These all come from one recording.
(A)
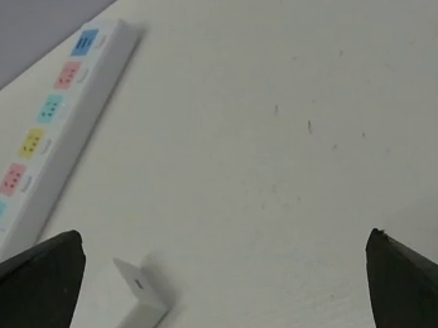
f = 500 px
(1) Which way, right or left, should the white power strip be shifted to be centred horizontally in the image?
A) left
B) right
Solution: B) right
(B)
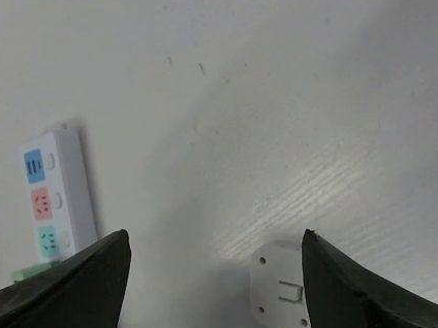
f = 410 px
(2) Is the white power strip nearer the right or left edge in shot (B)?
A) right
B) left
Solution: B) left
